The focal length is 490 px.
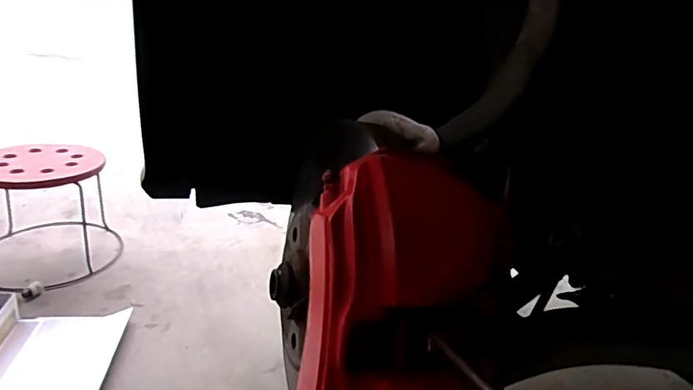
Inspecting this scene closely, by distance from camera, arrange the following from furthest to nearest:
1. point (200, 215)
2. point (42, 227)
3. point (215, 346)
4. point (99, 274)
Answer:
point (200, 215), point (42, 227), point (99, 274), point (215, 346)

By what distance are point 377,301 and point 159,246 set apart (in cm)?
135.5

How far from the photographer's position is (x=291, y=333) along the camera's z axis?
509 mm

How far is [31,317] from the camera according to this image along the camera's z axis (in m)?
1.184

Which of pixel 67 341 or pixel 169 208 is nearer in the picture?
pixel 67 341

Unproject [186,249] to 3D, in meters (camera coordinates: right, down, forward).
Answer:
(-0.496, 0.167, 1.541)

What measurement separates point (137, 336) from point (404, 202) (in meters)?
1.023

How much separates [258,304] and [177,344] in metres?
0.246

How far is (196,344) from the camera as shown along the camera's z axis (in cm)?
115.5

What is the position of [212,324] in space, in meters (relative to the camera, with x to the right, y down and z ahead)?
(-0.328, 0.315, 1.225)

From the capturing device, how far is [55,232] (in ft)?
5.107

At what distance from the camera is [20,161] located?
1.346 m

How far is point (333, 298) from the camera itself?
326 mm

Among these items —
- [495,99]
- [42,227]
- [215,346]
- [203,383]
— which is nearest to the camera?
[495,99]

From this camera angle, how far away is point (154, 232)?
156.5 centimetres

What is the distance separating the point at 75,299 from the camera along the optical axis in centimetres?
124.3

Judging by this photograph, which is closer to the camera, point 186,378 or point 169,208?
point 186,378

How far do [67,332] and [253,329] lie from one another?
419mm

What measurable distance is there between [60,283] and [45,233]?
304 millimetres

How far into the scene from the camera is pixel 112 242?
1.555 m

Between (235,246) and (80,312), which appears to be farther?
(235,246)

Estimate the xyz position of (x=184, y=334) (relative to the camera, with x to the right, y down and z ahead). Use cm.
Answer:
(-38.4, 33.0, 119.2)

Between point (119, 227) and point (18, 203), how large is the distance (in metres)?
0.395
